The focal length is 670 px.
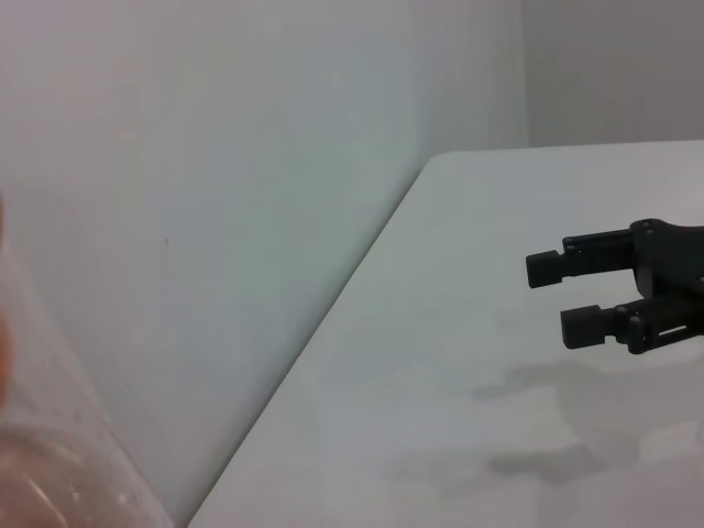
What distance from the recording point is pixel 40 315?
0.333 meters

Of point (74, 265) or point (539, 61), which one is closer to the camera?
point (74, 265)

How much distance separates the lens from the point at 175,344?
1.380 feet

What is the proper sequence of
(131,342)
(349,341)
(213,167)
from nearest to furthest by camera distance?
(131,342), (213,167), (349,341)

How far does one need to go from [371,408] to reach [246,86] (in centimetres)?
24.3

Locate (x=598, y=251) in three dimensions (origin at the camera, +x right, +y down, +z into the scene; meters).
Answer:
(0.145, -0.009, 0.385)

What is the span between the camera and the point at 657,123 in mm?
1120

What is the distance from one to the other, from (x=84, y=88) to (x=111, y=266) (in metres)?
0.095

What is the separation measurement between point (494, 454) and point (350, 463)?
91 mm

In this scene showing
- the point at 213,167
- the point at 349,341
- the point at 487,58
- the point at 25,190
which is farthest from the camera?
the point at 487,58

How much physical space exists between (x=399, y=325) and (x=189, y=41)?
26.7cm

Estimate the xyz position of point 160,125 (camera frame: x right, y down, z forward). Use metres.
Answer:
(-0.109, -0.084, 0.398)

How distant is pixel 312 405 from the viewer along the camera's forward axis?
0.486 meters

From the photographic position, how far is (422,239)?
0.650 meters

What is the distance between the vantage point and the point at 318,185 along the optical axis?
571 mm

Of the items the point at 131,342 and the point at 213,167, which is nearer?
the point at 131,342

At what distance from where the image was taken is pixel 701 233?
1.194ft

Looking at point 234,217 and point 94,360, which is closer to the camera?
point 94,360

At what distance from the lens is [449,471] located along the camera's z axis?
1.358 ft

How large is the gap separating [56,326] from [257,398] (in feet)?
0.638

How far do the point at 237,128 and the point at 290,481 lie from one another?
0.240m

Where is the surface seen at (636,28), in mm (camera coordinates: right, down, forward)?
(453, -373, 1053)

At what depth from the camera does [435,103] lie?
802 mm
